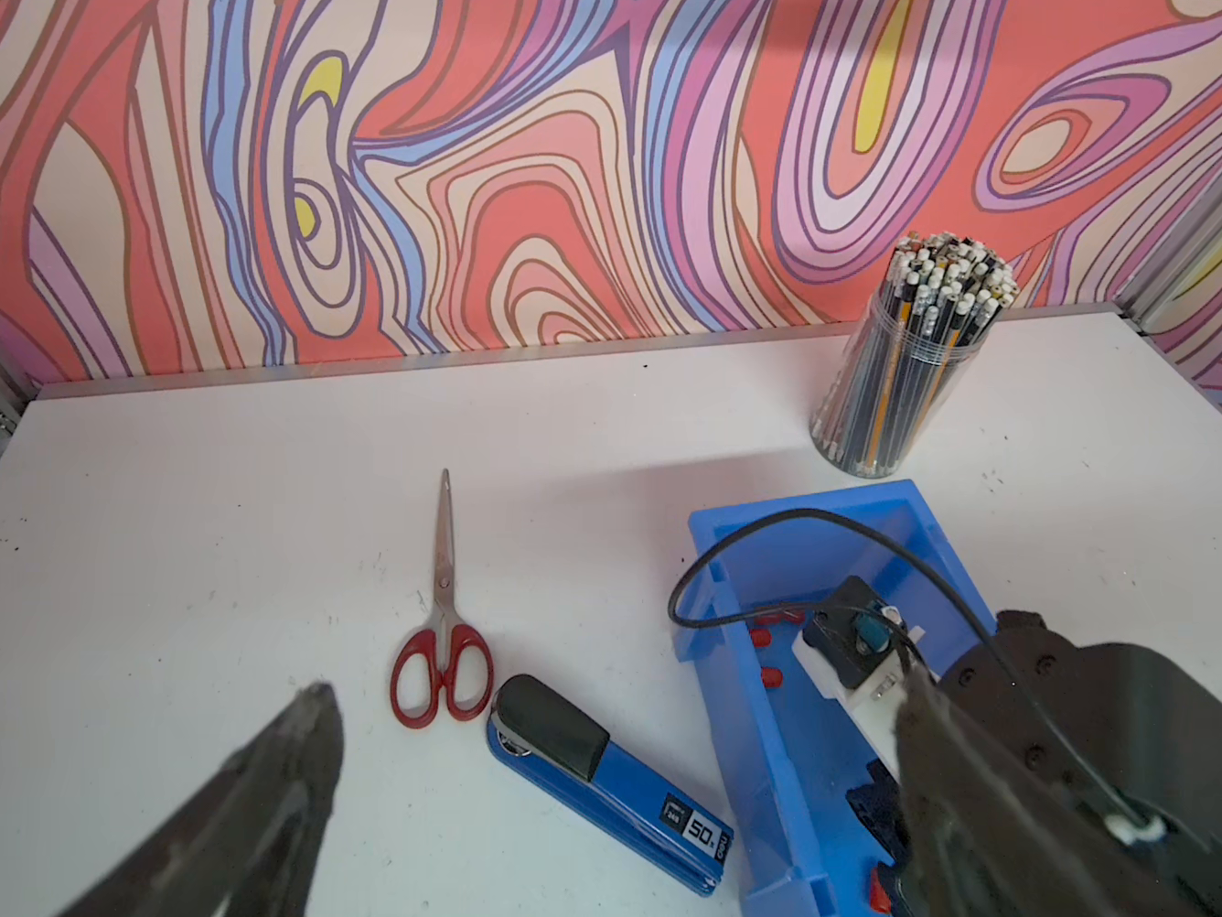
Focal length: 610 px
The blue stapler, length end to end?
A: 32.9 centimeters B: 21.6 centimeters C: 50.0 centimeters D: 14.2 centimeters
D: 14.2 centimeters
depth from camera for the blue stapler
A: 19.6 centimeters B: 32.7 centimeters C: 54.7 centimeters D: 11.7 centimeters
B: 32.7 centimeters
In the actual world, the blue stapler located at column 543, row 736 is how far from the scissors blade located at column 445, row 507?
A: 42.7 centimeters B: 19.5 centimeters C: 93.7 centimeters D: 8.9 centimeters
B: 19.5 centimeters
